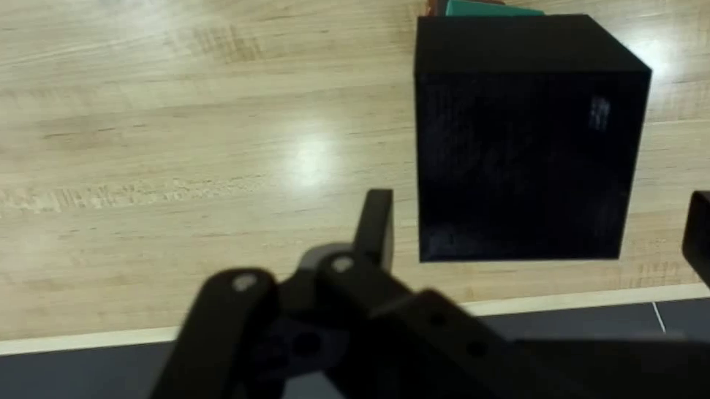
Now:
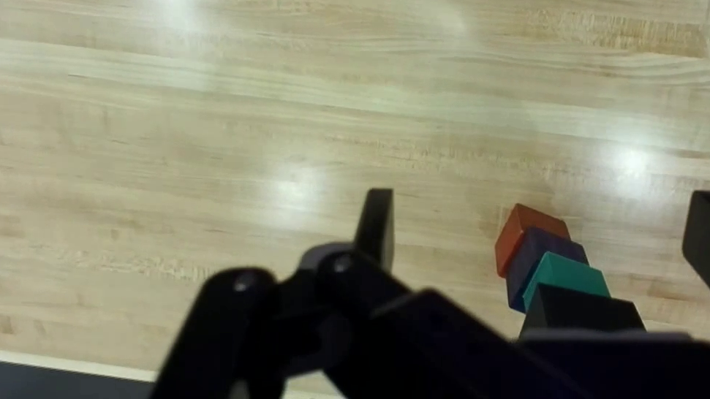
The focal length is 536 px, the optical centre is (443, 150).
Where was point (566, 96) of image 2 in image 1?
out of view
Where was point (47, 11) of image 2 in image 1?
out of view
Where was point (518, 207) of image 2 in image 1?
out of view
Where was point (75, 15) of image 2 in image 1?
out of view
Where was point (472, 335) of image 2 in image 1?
on the gripper
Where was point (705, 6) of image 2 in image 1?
out of view
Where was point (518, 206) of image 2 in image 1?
out of view
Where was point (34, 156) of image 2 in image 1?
out of view
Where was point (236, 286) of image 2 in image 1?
on the gripper
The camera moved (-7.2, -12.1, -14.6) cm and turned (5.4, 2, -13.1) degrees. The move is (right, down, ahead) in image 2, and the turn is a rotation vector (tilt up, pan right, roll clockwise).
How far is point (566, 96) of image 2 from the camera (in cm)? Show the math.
In image 1: out of view, so can't triangulate
Depth ≈ 45.5 cm
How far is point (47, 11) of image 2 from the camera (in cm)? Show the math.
In image 1: out of view, so can't triangulate
Depth ≈ 46.1 cm
